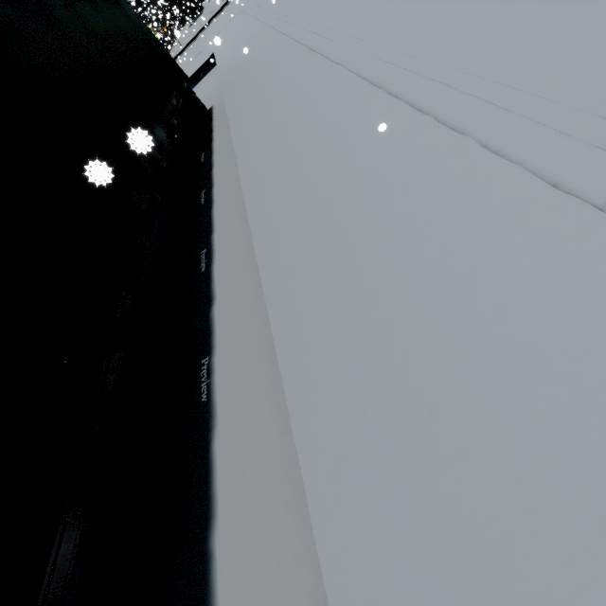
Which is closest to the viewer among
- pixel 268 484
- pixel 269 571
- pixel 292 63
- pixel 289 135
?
pixel 269 571

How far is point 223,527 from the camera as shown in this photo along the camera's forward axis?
2.77 m

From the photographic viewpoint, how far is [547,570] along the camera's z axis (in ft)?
4.30

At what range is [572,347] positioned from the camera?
5.39 feet

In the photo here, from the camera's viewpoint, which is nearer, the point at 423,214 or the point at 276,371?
the point at 423,214

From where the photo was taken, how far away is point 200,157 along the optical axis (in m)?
9.31

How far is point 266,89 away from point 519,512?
8.65 metres

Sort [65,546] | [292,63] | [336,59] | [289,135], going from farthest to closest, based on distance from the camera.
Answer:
[292,63]
[336,59]
[289,135]
[65,546]

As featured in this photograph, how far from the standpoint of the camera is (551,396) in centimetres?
159

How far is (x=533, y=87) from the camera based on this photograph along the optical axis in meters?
3.04

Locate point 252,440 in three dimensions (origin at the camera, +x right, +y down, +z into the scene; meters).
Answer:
(-0.51, 1.40, 3.07)

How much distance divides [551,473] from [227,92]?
11.5 m

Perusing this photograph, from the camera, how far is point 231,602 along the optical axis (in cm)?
242

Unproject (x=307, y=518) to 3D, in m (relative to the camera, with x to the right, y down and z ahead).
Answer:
(0.03, 1.71, 2.41)

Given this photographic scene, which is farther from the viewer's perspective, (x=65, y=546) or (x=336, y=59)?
(x=336, y=59)

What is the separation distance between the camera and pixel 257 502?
8.91ft

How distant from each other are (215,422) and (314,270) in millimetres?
2090

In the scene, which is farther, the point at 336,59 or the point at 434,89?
the point at 336,59

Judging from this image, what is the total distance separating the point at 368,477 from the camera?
6.15ft

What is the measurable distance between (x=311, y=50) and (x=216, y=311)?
6.36 m

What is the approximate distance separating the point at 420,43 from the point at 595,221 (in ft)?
15.0

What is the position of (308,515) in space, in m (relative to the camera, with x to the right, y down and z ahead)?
(0.04, 1.69, 2.41)

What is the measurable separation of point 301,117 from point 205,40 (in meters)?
27.6
